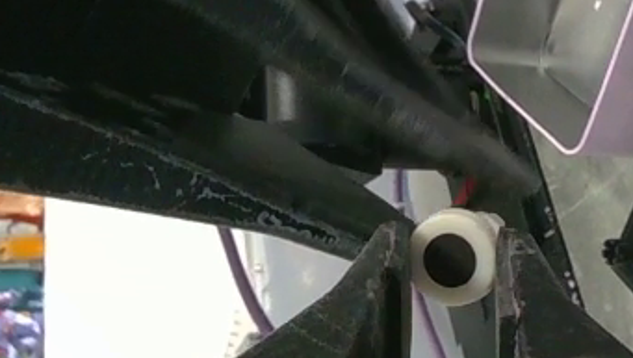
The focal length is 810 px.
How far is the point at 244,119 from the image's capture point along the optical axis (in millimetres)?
190

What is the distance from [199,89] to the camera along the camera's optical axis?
0.181 m

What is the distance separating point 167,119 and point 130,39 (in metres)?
0.018

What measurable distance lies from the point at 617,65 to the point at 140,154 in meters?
0.216

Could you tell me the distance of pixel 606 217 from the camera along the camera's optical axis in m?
0.376

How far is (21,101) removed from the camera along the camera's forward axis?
0.478 feet

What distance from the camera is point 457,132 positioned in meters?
0.150

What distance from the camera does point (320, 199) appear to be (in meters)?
0.163

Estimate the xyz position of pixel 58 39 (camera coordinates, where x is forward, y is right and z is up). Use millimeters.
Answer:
(160, -46, 26)

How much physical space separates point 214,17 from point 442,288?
6.0cm

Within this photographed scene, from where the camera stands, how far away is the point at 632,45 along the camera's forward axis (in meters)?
0.299

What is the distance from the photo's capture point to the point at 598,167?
383 millimetres

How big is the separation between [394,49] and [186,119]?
4.4 centimetres

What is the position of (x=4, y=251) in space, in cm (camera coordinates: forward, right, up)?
(282.5, -95.6, -22.3)

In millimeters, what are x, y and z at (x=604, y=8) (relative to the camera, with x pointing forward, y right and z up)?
(377, 141, 85)

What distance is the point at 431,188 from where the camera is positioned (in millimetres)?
519
